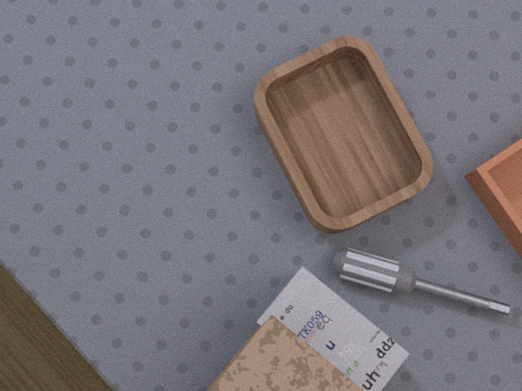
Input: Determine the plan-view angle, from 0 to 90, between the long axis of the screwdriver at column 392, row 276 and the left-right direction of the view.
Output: 16 degrees
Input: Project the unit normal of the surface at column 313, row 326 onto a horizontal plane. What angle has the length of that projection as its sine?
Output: 0 degrees
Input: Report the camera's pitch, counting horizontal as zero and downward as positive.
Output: 82 degrees
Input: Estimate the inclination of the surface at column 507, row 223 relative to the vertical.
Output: 0 degrees
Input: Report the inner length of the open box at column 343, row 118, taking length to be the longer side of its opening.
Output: 0.074m
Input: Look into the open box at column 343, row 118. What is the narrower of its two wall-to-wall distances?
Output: 0.053m
